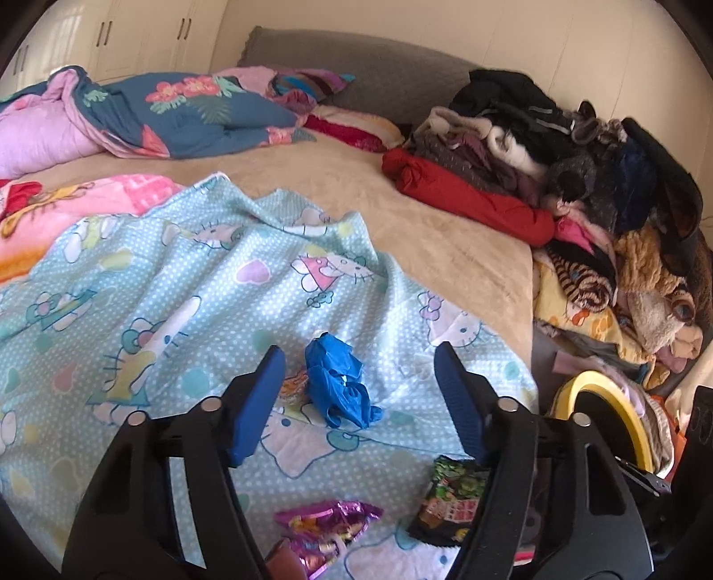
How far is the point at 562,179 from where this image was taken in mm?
584

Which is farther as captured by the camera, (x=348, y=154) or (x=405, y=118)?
(x=405, y=118)

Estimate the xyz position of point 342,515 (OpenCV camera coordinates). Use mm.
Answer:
(-8, 140, 122)

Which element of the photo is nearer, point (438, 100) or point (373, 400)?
point (373, 400)

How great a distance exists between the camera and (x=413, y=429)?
0.625ft

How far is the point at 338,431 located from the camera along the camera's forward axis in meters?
0.18

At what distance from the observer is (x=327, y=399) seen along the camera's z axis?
0.16m

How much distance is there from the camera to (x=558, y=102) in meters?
0.91

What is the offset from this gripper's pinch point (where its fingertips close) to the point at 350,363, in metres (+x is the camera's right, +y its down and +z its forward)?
(-0.004, 0.025, 0.070)

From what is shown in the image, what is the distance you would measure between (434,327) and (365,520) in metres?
0.20

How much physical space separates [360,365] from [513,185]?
2.573ft

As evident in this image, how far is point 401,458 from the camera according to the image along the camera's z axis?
0.17 meters

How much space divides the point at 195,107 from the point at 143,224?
0.49 metres

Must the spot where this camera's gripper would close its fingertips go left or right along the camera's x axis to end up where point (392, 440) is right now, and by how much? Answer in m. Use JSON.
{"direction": "right", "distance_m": 0.028}

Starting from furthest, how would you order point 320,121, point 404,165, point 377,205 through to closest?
point 320,121, point 404,165, point 377,205

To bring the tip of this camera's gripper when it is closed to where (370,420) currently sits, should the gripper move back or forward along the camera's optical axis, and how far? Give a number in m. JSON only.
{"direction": "forward", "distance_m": 0.056}

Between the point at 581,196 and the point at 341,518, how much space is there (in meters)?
0.90

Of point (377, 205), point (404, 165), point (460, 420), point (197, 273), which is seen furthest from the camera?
point (404, 165)

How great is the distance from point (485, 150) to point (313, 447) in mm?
858

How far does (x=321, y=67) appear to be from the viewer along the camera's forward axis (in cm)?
120.7

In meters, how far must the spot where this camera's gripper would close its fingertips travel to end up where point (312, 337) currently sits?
0.11

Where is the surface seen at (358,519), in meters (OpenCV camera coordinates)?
(0.001, 0.143, 0.122)

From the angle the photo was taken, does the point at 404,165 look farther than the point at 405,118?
No

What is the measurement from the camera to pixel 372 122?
1.10 metres

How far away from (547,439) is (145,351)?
0.737 ft

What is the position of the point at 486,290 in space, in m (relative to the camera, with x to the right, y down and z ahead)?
(0.208, 0.010, 0.403)

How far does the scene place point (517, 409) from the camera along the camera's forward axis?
67mm
